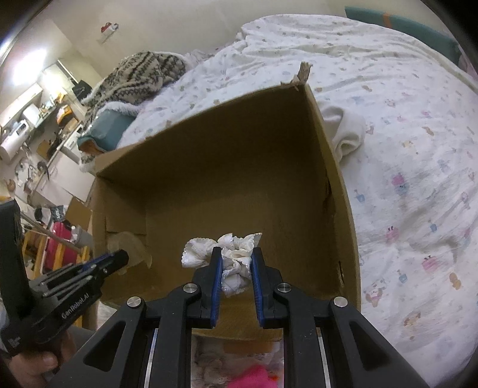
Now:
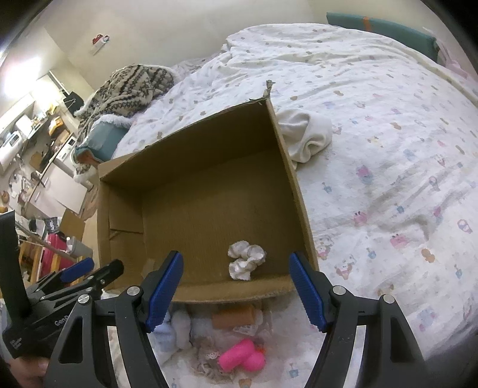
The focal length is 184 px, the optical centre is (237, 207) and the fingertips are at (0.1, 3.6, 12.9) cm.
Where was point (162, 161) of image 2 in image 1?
[169, 155]
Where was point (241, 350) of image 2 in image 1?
[253, 380]
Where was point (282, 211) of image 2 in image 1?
[310, 222]
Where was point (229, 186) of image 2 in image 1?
[248, 188]
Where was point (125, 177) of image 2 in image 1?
[125, 172]
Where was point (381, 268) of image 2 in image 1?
[411, 295]
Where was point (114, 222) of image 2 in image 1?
[112, 223]
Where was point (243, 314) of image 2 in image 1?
[260, 342]
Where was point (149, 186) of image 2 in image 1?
[154, 181]
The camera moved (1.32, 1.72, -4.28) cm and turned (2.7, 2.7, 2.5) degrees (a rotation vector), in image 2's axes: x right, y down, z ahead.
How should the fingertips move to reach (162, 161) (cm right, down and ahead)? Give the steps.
Same point in image 1: (169, 155)
Lens distortion: small
Without the rotation = (169, 155) rotated by (-2.7, -2.7, -2.5) degrees = (158, 167)
Parallax in y = 167 - 161 = 6 px, too small to triangulate
Depth: about 23.9 cm
Right of the camera: about -10.6 cm
Down from the camera: about -6.4 cm
From the fingertips = (right, down, depth) - fingertips = (-10.6, -6.4, 23.9) - (0.1, 3.6, 12.9) = (-10.7, -10.0, 11.0) cm
Is that point where the fingertips would close? no
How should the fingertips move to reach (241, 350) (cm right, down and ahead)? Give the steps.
Same point in image 1: (253, 380)
Lens distortion: too large to triangulate
Depth: about 14.8 cm
Right of the camera: about 0.4 cm
Down from the camera: about 14.8 cm
From the fingertips = (right, down, depth) - fingertips = (0.4, 14.8, 14.8) - (0.1, 3.6, 12.9) = (0.3, 11.2, 1.9) cm
Is that point where the fingertips would close? no
